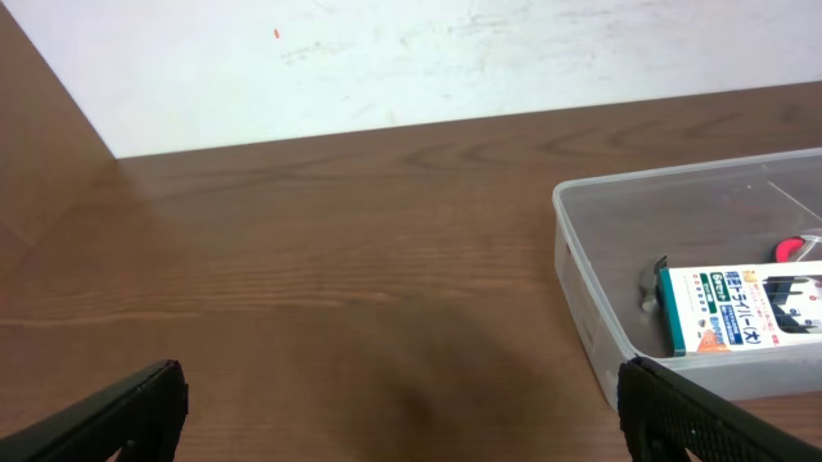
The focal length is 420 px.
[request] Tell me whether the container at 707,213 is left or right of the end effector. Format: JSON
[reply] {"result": "right"}
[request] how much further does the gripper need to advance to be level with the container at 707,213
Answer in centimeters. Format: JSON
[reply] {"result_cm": 31.9}
